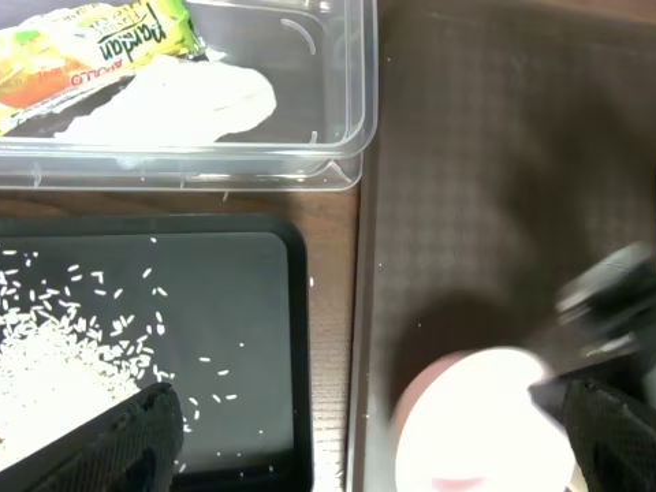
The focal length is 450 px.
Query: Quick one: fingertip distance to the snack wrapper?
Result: 11.4in.
